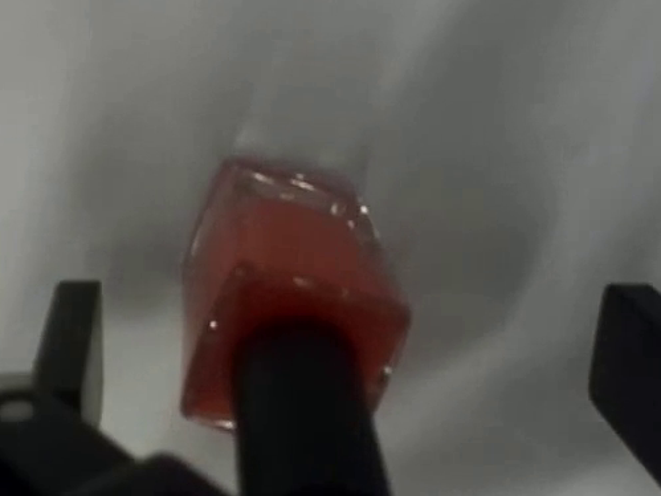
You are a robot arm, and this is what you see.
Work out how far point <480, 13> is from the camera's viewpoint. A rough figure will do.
17 cm
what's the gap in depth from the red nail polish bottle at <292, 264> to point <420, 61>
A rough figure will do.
2 cm
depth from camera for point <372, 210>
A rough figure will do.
18 cm
